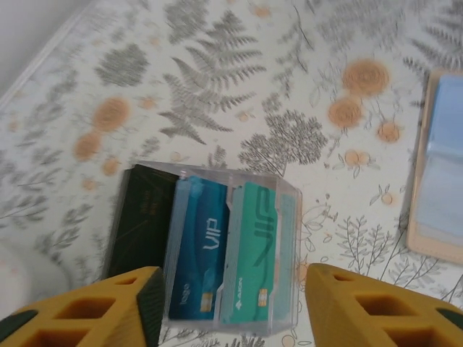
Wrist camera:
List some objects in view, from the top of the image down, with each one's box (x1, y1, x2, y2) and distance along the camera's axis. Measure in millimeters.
beige card wallet: [407, 70, 463, 264]; 202 mm
blue card: [427, 75, 463, 158]; 222 mm
clear plastic card holder: [139, 161, 302, 336]; 199 mm
black card: [103, 165, 179, 278]; 181 mm
blue card: [169, 176, 229, 320]; 183 mm
teal green card: [221, 182, 278, 324]; 185 mm
white round object: [0, 240, 69, 320]; 211 mm

